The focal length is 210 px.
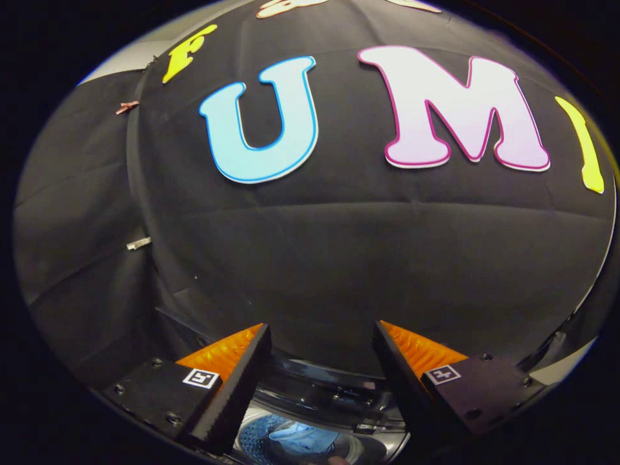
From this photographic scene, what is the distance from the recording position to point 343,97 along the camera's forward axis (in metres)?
0.31

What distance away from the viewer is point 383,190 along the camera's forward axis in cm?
35.0

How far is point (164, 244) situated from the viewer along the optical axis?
2.213ft

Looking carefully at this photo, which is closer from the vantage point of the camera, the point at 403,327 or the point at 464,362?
the point at 464,362

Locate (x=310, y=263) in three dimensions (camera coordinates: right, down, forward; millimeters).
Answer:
(0, 78, 458)

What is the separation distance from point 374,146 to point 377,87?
0.14 meters

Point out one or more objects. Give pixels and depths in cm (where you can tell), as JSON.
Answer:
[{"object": "drum", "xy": [256, 439]}, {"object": "small clip", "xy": [138, 243]}, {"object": "washing machine", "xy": [330, 394]}, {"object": "black cloth wall", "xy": [317, 258], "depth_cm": 44.7}]

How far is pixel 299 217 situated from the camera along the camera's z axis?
16.99 inches

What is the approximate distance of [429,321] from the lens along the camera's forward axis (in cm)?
38.7

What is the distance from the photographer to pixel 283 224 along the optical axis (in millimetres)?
452

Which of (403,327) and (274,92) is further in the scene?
(403,327)

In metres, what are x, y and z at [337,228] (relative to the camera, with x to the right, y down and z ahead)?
(0.053, -0.010, 0.407)

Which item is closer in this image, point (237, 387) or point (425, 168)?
point (237, 387)

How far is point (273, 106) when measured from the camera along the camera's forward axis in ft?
1.18

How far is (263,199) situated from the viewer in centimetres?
45.0

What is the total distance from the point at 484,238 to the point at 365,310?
0.32 m

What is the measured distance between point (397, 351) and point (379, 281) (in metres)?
0.33
